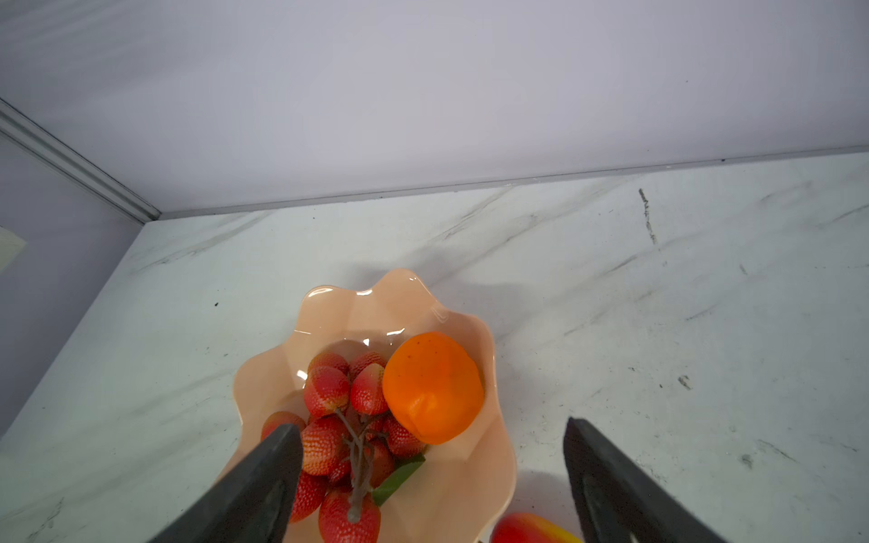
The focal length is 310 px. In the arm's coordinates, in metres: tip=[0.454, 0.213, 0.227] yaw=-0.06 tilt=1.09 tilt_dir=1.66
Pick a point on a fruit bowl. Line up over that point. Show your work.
Fruit bowl: pixel (456, 494)
Spot straight below the gripper: (485, 463)
Offset right in the image ≈ -0.025 m
Offset up in the image ≈ -0.018 m
Image right, in the arm's axes = (cos(yaw), sin(yaw)) = (cos(-0.06), sin(-0.06)) = (0.998, -0.060)
Image up, in the arm's axes = (-sin(yaw), cos(yaw)) = (0.060, 0.998)
Move = offset right × image right + offset up × image up = -0.025 × (0.998, -0.060) + (-0.018) × (0.060, 0.998) = (-0.026, -0.016) m
Goal = tip + move = (0.454, 0.213) + (-0.026, -0.016) = (0.428, 0.197) m
Distance to move = √((-0.026)² + (-0.016)²) = 0.031 m
Lined up already (within 0.02 m)? 0.031 ≥ 0.02, so no
